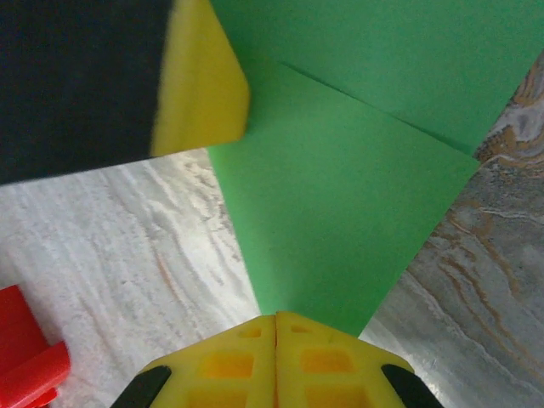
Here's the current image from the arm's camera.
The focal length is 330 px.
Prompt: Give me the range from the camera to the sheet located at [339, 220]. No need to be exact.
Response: 9 centimeters

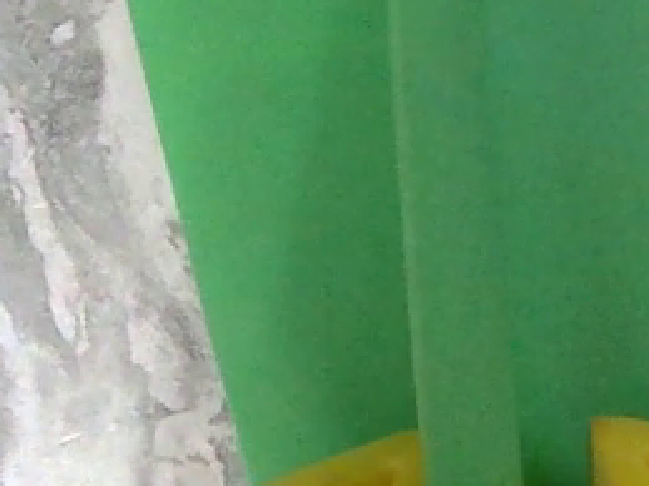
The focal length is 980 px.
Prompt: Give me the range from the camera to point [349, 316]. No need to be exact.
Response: 11 centimeters

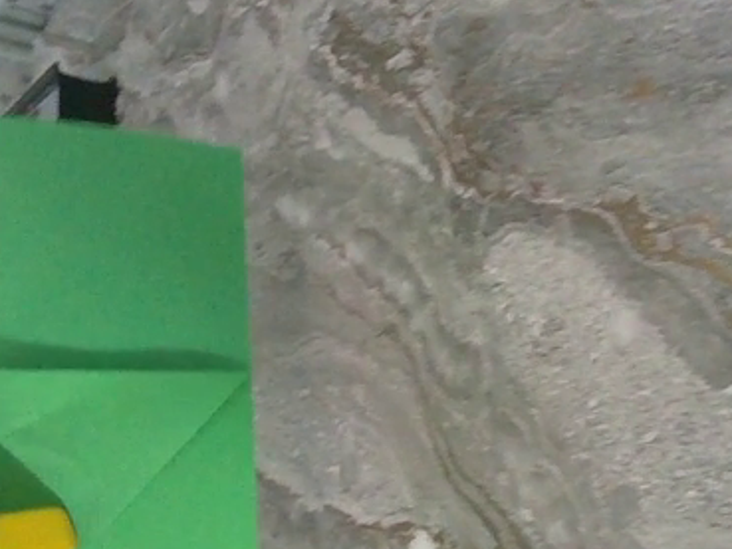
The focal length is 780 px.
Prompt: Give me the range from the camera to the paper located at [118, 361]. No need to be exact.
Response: 28 centimeters

